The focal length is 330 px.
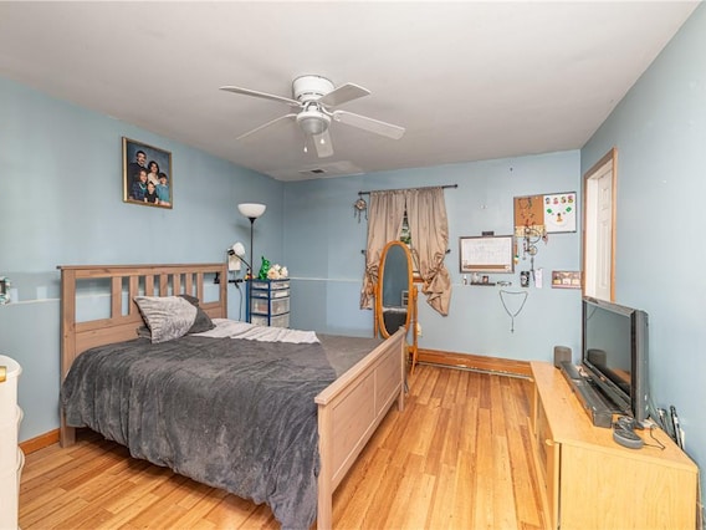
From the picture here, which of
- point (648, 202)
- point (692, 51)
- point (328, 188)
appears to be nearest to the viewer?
point (692, 51)

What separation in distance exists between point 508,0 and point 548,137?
6.58ft

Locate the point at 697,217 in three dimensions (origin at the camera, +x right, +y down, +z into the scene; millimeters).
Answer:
(1489, -206, 1455)

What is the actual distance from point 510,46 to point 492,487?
8.00 feet

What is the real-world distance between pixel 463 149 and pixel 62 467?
4.11 meters

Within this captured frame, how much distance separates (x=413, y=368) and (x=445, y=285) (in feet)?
3.44

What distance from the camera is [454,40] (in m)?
1.70

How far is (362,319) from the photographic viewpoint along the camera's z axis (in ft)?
14.7

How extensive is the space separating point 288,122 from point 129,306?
1.99 m

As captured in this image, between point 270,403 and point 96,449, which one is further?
point 96,449

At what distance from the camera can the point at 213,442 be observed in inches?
66.5

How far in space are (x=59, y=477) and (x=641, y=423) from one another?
10.4 ft

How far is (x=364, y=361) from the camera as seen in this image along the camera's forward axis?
209 centimetres

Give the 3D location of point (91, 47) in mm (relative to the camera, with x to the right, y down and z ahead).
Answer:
(-1407, -1164, 1758)

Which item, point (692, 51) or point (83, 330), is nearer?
point (692, 51)

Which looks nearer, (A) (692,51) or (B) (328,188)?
(A) (692,51)

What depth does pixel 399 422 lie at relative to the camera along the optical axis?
8.73 feet

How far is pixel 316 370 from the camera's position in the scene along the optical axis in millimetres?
1975

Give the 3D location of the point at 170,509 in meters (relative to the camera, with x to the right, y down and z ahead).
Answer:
(-0.96, 1.28, 1.72)

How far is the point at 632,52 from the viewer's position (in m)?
1.81

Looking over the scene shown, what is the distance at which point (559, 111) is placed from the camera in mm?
2541

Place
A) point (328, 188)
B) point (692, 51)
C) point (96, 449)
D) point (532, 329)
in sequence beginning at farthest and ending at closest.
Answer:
point (328, 188) → point (532, 329) → point (96, 449) → point (692, 51)

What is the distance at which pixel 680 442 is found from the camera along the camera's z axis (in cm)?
150
